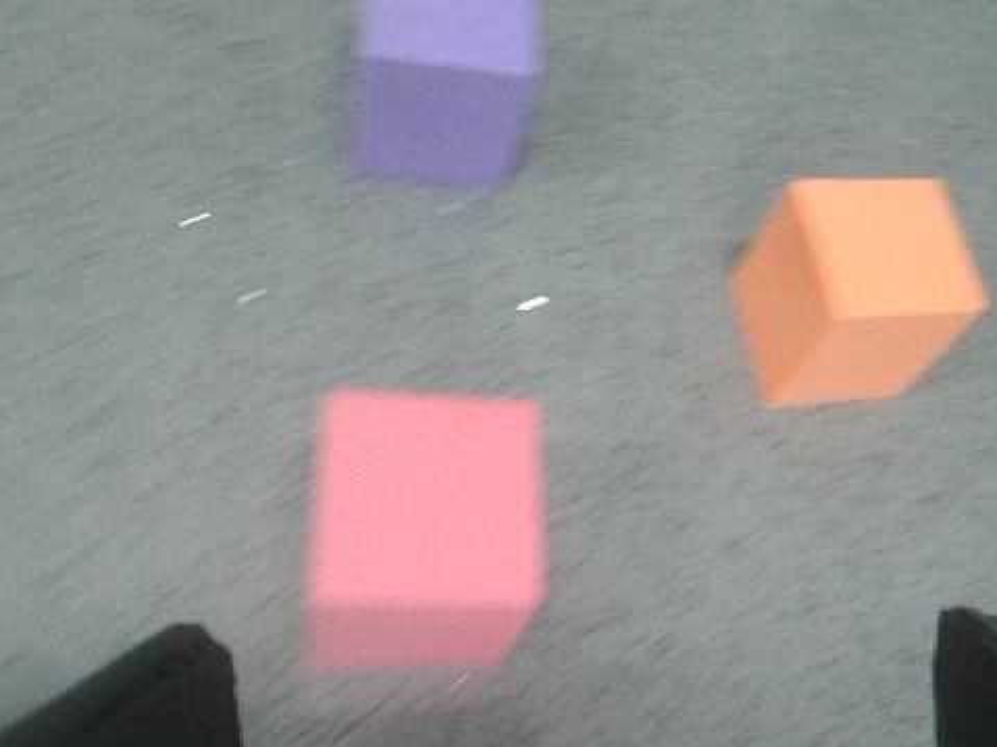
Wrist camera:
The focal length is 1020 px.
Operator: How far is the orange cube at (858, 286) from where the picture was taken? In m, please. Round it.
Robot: about 0.35 metres
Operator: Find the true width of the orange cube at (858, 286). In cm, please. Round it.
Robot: about 9 centimetres
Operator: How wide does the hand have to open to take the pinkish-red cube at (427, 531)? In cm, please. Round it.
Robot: about 6 centimetres
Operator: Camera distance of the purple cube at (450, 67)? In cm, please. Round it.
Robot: about 36 centimetres
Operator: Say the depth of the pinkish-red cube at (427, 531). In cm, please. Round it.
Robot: about 27 centimetres
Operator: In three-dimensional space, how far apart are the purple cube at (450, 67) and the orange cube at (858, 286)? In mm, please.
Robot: about 161 millimetres
